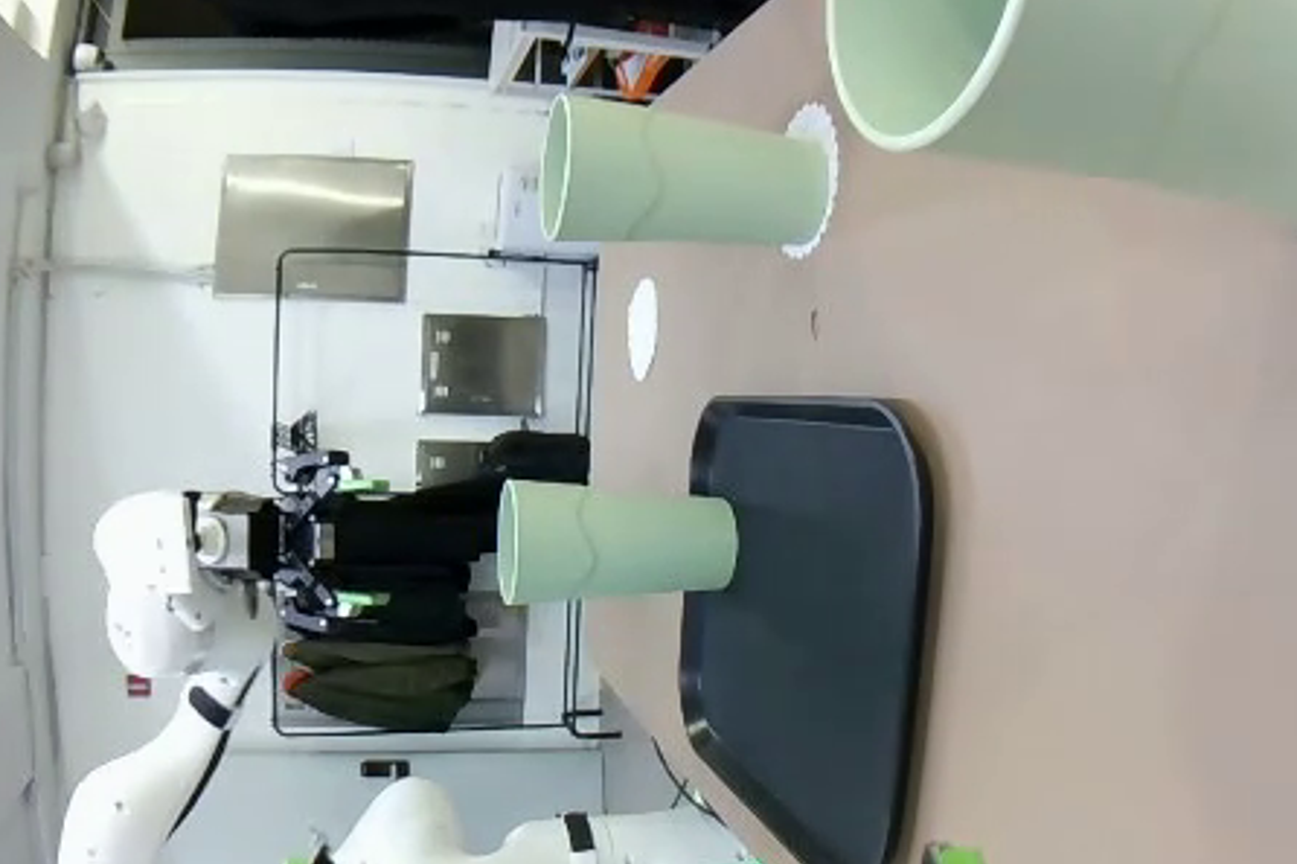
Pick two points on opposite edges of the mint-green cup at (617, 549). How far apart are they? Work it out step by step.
Actual size ≈ 6.7 cm
Edge pixels: (617, 496), (617, 594)
Size in the image = 594 − 496 = 98 px
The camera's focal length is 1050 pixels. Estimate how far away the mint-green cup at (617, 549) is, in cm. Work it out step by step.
Distance = focal length × actual size / size in the image = 1050 × 6.7 / 98 = 71.8 cm
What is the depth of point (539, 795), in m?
4.621
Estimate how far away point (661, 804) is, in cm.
388.5
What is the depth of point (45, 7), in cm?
305.3
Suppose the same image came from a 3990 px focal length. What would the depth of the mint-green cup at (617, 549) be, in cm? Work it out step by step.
Distance = focal length × actual size / size in the image = 3990 × 6.7 / 98 = 272.8 cm
